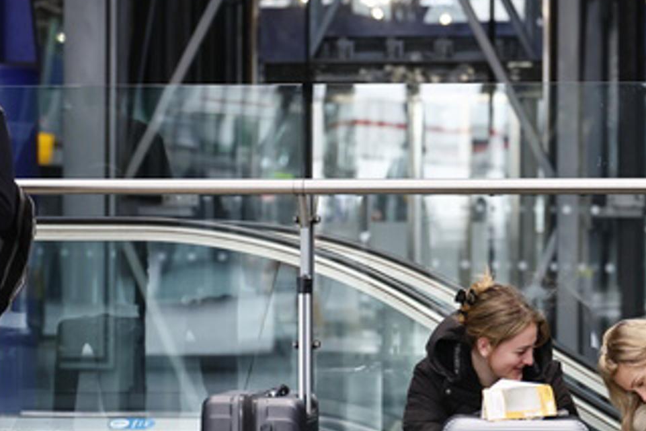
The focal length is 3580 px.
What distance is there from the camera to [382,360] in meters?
13.2

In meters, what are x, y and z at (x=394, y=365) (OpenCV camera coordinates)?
(0.27, 0.55, 13.23)

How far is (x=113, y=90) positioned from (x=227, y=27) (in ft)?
62.3

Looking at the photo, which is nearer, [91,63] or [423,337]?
[423,337]

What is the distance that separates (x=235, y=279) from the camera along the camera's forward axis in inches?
530

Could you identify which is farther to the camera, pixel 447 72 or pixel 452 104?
pixel 447 72

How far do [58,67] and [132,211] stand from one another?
29420mm

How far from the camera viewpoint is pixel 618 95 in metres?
14.9

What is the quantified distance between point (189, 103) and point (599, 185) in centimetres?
329

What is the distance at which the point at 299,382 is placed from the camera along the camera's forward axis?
41.0 feet

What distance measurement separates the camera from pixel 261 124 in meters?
15.4

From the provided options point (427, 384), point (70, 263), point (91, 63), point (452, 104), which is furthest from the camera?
point (91, 63)

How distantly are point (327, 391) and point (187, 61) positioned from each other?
18480 millimetres

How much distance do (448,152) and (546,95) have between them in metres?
2.27

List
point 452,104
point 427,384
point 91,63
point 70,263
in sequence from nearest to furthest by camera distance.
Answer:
point 427,384 < point 70,263 < point 452,104 < point 91,63

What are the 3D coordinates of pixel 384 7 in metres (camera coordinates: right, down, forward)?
(0.56, -1.90, 32.75)

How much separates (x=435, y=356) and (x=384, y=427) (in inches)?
72.4

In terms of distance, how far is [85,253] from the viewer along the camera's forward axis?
13580mm

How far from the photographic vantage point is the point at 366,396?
13182mm

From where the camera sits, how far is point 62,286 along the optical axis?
44.4ft

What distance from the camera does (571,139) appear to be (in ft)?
52.1

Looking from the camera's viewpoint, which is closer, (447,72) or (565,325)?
(565,325)

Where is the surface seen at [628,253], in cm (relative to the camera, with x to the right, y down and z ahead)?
(156, 19, 1834)
